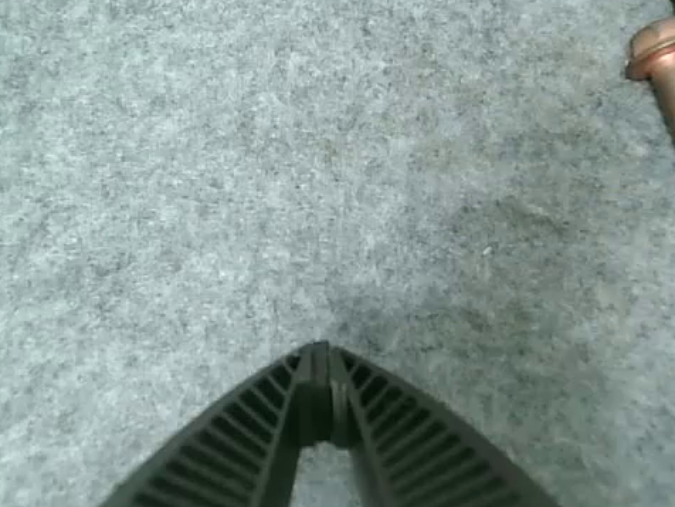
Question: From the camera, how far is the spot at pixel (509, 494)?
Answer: 8.5 centimeters

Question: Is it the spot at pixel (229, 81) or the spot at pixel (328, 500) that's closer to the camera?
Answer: The spot at pixel (328, 500)

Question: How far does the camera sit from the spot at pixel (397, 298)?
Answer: 16.4 centimeters

